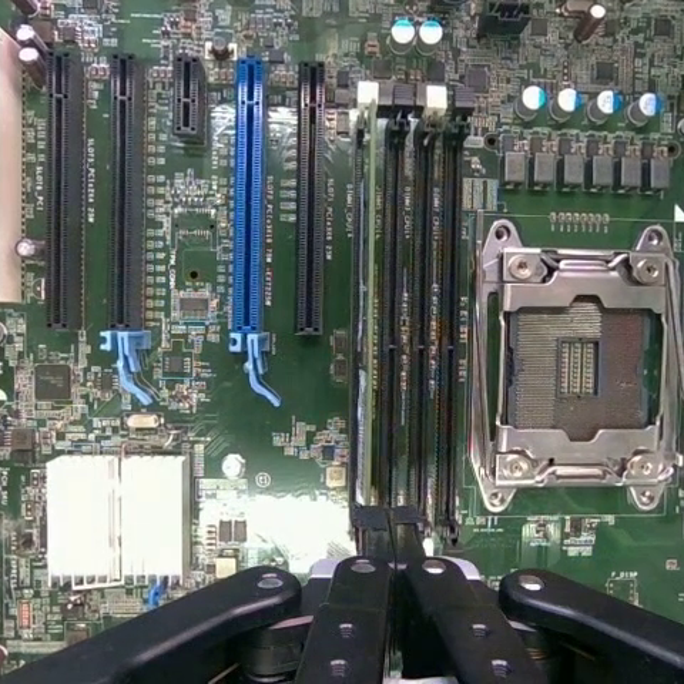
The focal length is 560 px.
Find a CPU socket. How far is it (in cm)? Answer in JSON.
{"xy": [594, 409], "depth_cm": 20.0}
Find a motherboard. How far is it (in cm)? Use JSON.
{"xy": [265, 270], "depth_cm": 19.5}
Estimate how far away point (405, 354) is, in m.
0.197
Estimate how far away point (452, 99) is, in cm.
18.1
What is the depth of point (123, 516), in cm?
18.5
